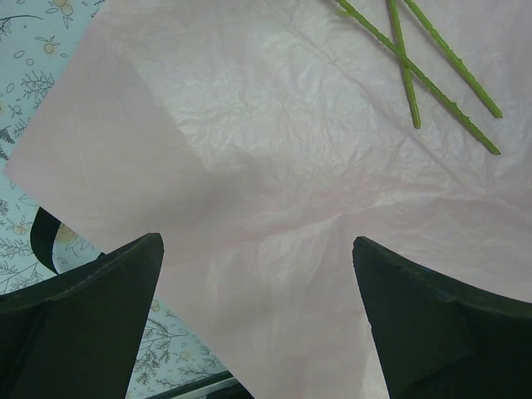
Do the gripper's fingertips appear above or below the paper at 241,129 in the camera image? In the camera image, the gripper's fingertips are below the paper at 241,129.
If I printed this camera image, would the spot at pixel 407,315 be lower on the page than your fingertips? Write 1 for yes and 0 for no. 1.
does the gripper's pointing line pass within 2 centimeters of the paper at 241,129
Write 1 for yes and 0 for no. 0
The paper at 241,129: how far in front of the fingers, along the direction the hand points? 157 millimeters along the approach axis.
